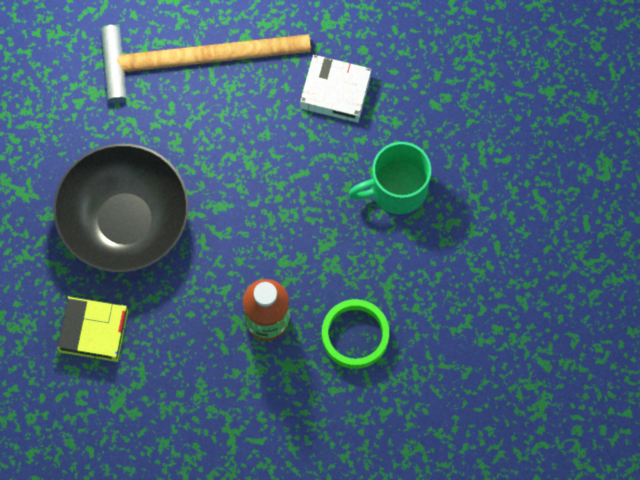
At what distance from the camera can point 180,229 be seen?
2737 mm

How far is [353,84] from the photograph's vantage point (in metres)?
2.821

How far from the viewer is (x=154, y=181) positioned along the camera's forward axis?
9.154 feet

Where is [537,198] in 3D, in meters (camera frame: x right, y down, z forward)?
(0.309, -0.059, 2.806)

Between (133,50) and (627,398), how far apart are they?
2.833 feet

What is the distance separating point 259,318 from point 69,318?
274 mm

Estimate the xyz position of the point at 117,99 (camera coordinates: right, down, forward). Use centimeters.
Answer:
(-29.0, -20.1, 282.8)

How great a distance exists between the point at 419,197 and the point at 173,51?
41.7 centimetres

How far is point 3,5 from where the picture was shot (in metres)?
2.885

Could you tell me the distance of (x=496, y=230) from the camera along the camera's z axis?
2.792m

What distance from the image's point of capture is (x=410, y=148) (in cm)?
275.7

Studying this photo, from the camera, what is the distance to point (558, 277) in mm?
2773

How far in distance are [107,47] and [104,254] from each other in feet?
1.006

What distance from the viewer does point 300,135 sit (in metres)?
2.830
